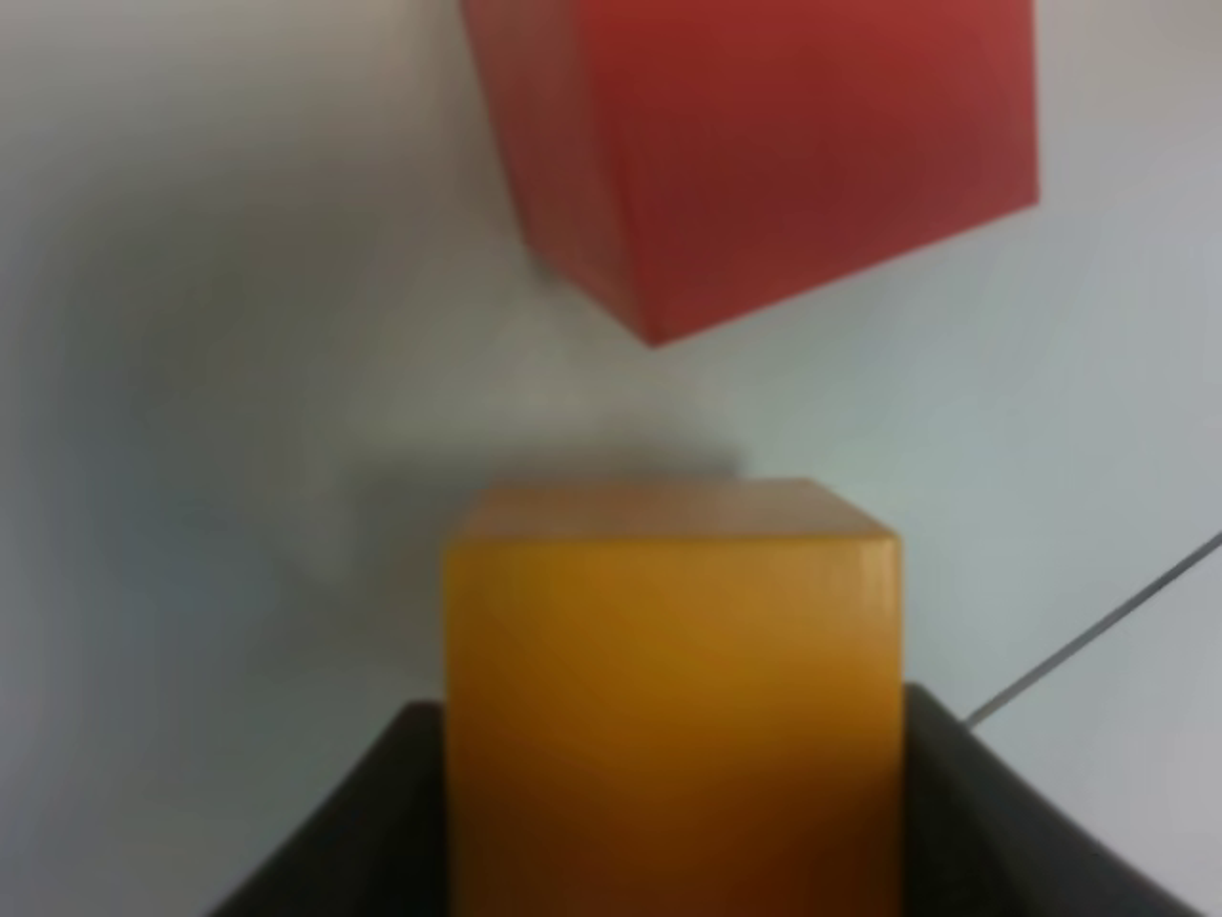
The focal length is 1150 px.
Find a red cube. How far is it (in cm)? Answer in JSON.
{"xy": [764, 134], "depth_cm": 9.6}
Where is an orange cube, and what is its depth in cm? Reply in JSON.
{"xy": [673, 690], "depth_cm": 10.3}
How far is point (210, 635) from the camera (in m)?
0.137
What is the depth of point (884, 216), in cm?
10.2
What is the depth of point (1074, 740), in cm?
21.1
